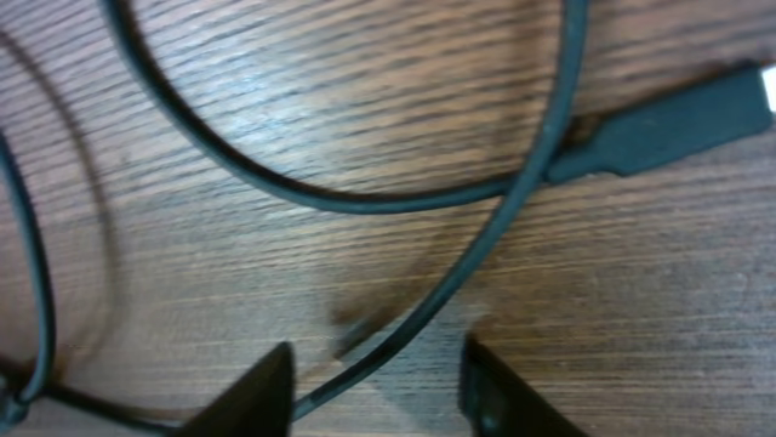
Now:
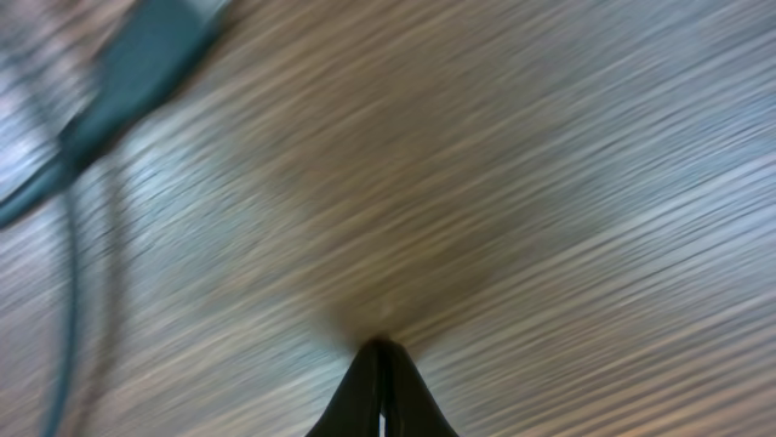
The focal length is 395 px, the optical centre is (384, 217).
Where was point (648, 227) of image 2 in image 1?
out of view
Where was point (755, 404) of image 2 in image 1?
out of view
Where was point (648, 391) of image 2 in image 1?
out of view
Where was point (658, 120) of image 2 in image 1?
out of view
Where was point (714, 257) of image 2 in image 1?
out of view
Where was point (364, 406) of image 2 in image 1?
on the gripper
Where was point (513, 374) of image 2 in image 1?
out of view
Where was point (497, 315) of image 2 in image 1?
out of view
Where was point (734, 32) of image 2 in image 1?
out of view
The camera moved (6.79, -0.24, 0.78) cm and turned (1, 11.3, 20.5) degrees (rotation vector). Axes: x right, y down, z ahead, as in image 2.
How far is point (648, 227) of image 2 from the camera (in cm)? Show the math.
In image 1: out of view, so can't triangulate
Depth by eye: about 8.8 cm
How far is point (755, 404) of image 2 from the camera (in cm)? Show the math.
In image 1: out of view, so can't triangulate
Depth by eye: about 10.6 cm
